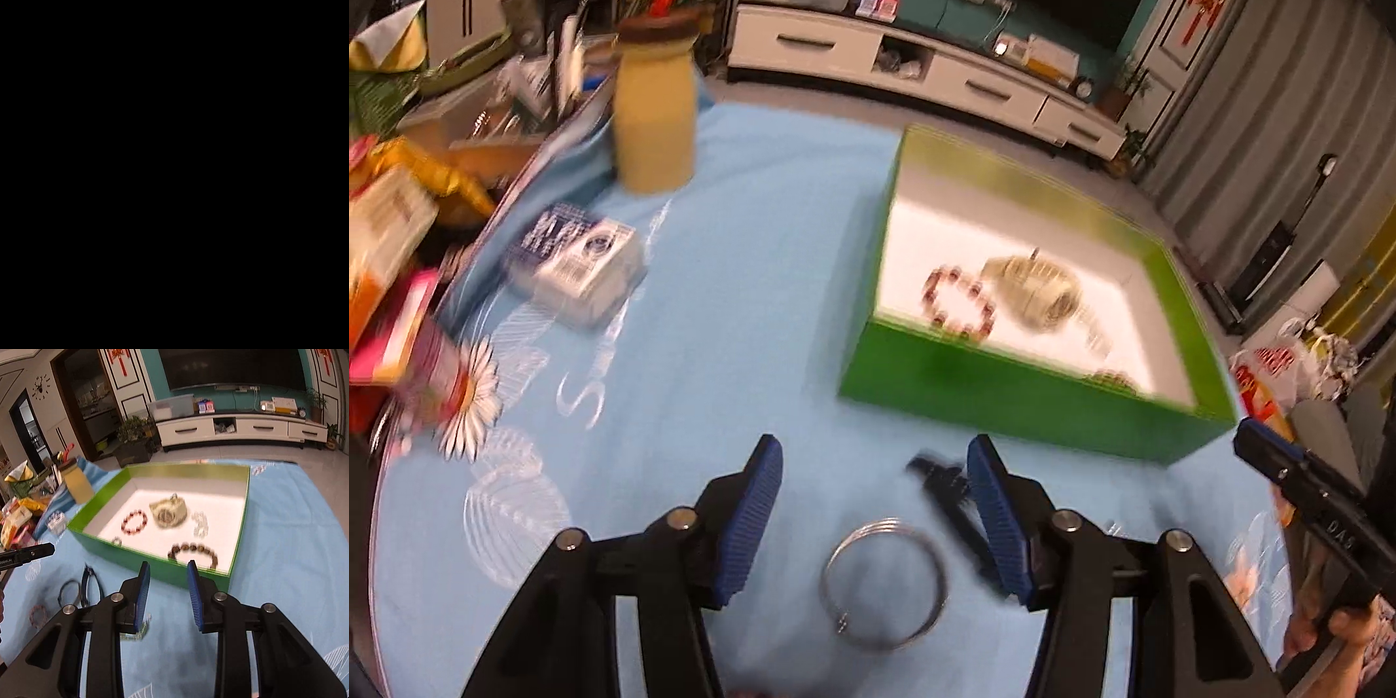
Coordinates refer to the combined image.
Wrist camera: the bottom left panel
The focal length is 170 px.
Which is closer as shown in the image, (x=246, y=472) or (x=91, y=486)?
(x=246, y=472)

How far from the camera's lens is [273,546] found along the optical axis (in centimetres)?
21.6

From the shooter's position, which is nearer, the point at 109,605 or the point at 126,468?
the point at 109,605

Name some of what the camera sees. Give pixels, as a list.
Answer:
- dark red bead bracelet [134,522]
- clear crystal bracelet [200,523]
- brown wooden bead bracelet [194,549]
- green box [150,566]

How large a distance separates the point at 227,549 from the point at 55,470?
55.0 centimetres

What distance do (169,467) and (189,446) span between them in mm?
1597

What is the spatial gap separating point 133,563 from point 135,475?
0.241m

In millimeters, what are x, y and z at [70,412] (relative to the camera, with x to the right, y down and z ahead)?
(-1593, -1723, 1744)

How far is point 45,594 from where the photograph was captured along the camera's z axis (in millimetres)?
234

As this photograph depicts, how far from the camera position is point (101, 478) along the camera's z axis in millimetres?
533

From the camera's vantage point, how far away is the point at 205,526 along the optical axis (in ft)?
0.901

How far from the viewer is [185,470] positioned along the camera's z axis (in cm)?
31.2

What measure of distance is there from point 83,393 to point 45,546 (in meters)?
4.530

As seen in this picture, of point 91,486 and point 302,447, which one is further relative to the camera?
point 302,447

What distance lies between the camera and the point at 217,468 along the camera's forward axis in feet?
0.921

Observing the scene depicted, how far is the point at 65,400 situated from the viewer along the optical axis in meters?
1.556

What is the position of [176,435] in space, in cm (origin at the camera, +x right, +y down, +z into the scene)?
(2.1, -94.2, 161.1)

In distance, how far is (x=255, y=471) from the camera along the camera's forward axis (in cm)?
37.1
